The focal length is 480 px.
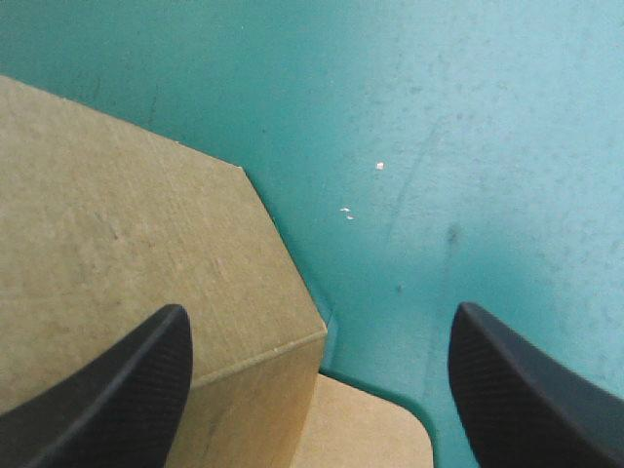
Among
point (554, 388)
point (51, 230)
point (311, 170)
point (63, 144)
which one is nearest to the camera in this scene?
point (554, 388)

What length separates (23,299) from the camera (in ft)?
0.360

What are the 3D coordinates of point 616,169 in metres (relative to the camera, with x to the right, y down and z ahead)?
(0.134, -0.018, 0.213)

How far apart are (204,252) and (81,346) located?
0.074 meters

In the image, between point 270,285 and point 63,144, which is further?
point 270,285

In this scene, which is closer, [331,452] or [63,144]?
[63,144]

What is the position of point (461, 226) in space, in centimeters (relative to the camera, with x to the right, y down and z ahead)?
(7.3, 0.8, 23.4)

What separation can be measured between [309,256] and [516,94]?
0.130 metres

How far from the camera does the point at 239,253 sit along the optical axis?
211 millimetres

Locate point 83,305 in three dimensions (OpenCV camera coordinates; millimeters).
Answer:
(-57, 24, 122)

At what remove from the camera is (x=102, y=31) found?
0.315m

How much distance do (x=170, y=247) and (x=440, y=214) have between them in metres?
0.133

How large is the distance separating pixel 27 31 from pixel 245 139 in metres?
0.190

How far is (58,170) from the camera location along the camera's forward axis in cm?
14.6

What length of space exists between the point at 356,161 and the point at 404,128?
0.097 feet

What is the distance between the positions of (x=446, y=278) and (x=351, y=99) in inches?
4.09

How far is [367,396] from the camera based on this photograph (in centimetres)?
24.5

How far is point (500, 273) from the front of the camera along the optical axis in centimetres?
22.7

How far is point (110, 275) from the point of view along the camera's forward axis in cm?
13.6

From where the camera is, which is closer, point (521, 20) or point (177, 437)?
point (177, 437)

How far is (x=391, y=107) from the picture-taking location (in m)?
0.248

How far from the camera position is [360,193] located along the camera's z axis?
0.252 meters

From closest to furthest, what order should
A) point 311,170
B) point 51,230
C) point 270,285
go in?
point 51,230, point 270,285, point 311,170
